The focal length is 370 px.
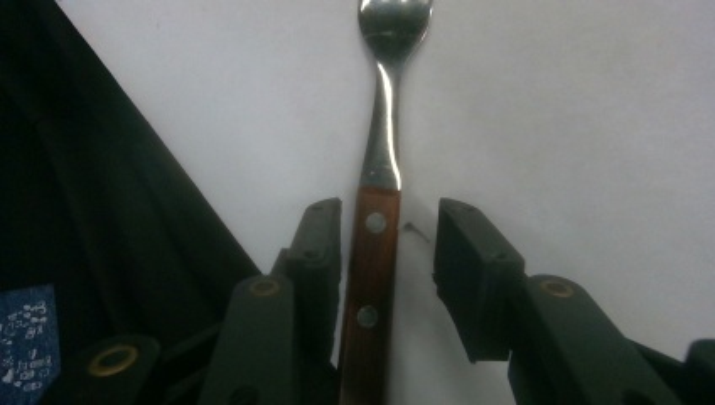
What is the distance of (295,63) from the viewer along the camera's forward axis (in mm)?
125

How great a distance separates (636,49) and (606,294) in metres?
0.079

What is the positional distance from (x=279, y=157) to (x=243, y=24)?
4.9 cm

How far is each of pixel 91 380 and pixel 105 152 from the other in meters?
0.103

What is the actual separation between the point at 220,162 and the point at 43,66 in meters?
0.078

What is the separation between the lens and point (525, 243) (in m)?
0.114

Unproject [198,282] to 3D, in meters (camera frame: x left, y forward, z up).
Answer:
(0.053, 0.121, -0.027)

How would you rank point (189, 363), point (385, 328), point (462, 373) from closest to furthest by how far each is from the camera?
1. point (189, 363)
2. point (385, 328)
3. point (462, 373)

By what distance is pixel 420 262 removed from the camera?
11.6 cm

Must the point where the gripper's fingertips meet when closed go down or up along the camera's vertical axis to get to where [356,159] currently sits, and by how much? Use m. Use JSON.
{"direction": "up", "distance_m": 0.021}

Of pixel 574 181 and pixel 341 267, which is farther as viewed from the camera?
pixel 574 181

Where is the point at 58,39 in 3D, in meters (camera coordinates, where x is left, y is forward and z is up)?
(0.108, 0.132, 0.059)

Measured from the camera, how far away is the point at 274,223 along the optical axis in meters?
0.120

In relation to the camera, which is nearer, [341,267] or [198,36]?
[341,267]

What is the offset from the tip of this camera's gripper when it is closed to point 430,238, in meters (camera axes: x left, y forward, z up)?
(-0.015, 0.004, -0.005)

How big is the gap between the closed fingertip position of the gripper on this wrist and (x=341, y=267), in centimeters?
2.6

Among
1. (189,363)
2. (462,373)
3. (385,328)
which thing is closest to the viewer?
(189,363)

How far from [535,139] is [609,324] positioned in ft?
0.240

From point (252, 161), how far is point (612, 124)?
0.117m

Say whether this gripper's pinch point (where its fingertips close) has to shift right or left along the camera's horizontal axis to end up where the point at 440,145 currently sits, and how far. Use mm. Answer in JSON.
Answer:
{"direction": "right", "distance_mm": 18}

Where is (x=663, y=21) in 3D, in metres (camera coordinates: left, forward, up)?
(-0.098, 0.117, 0.058)

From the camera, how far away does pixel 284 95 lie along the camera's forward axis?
0.407 feet

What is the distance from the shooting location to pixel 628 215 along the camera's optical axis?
113 mm

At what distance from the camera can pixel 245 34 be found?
127 mm

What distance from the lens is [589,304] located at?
0.205ft

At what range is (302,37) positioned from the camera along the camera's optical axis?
125 millimetres
